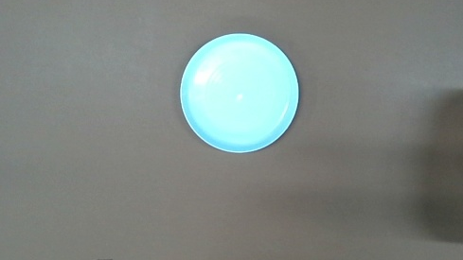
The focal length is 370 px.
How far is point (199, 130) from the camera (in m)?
0.59
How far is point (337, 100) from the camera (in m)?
0.59
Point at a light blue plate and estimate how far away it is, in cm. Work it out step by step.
Location: (239, 82)
Opposite edges: (240, 34), (240, 152)
Size in pixels = 152 - 34 = 118 px
Real size ≈ 18.5 cm
Depth = focal length × real size / size in pixels = 370 × 18.5 / 118 = 58.0 cm
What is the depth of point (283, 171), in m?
0.61
